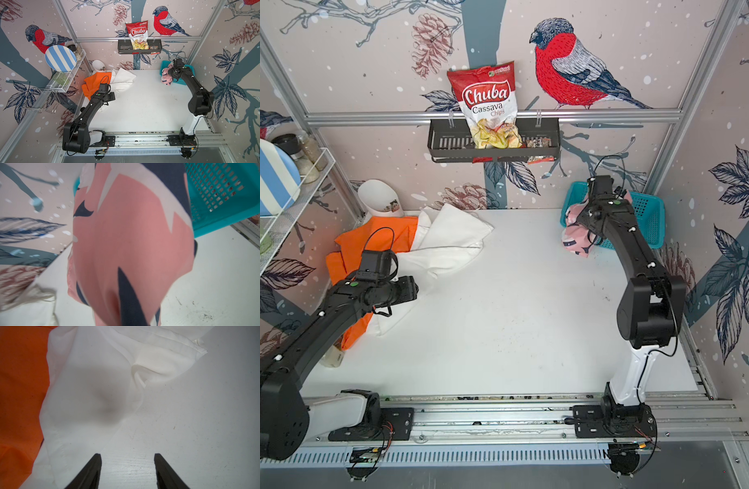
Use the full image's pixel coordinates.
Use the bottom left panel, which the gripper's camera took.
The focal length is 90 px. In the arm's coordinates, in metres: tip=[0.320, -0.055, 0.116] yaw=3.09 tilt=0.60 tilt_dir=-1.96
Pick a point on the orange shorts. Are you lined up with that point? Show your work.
Orange shorts: at (21, 382)
Where the gripper would land if it went straight down: (118, 435)
Offset right in the image: about -0.161 m
Offset up in the image: about 0.091 m
Image right, in the arm's axes = (cos(yaw), sin(yaw)) = (cos(3.09), sin(3.09)) = (-0.999, 0.052)
Image up, in the arm's axes = (-sin(yaw), cos(yaw)) = (-0.052, -0.999)
Move = offset right * image right + offset up * image up = -0.161 * (-0.999, 0.052) + 0.091 * (-0.052, -0.999) = (0.156, -0.099) m
Goal = tip + move = (0.320, -0.055) + (0.156, -0.099) = (0.476, -0.154) m
Length of the move = sqrt(0.156^2 + (-0.099)^2) = 0.185 m
Lined up (within 0.02 m)? 0.185 >= 0.02, so no
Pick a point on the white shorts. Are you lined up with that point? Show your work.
White shorts: at (91, 382)
Where the gripper would land if it went straight down: (118, 435)
Offset right in the image: about -0.048 m
Offset up in the image: about 0.088 m
Image right, in the arm's axes = (cos(yaw), sin(yaw)) = (cos(3.09), sin(3.09)) = (-0.999, 0.052)
Image up, in the arm's axes = (-sin(yaw), cos(yaw)) = (-0.052, -0.999)
Move = offset right * image right + offset up * image up = -0.048 * (-0.999, 0.052) + 0.088 * (-0.052, -0.999) = (0.043, -0.090) m
Goal = tip + move = (0.320, -0.055) + (0.043, -0.090) = (0.363, -0.145) m
Length of the move = sqrt(0.043^2 + (-0.090)^2) = 0.100 m
Lined up (within 0.02 m)? 0.100 >= 0.02, so no
